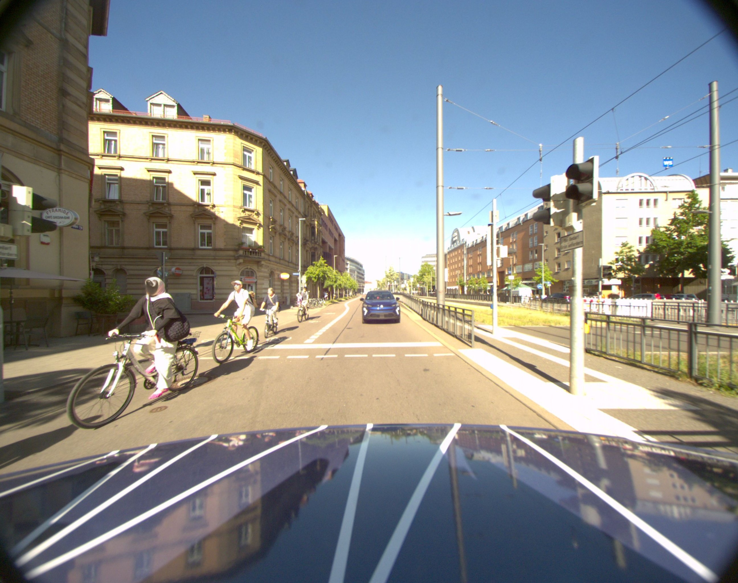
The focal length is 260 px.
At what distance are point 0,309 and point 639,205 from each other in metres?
61.7

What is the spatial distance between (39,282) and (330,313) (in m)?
14.2

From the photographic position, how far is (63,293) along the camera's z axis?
865 cm

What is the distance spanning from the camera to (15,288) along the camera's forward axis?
7.69 meters

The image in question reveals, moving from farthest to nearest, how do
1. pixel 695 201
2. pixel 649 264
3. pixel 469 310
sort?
pixel 649 264, pixel 695 201, pixel 469 310

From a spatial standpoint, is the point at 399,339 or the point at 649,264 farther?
the point at 649,264

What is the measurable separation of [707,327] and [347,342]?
1452 centimetres

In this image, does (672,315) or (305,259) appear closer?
(672,315)

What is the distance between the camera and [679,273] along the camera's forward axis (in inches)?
1481

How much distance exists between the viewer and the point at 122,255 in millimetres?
21278

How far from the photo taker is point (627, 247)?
3101cm

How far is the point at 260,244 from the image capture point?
79.8 feet

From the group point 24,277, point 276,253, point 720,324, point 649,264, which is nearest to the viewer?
point 24,277

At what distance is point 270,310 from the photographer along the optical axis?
370 inches

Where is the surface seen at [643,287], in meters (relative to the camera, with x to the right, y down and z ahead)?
(41.25, -1.01, 39.21)

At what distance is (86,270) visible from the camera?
939cm

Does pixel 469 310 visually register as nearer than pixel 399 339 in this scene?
No

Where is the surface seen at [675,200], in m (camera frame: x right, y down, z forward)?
(44.24, -13.67, 37.63)

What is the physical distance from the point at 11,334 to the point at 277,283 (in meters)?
20.6

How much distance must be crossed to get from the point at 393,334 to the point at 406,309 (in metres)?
10.3

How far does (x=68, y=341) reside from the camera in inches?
338

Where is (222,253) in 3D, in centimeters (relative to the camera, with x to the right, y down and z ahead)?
(-1313, -360, 2297)

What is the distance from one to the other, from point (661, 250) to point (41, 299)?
54805 mm
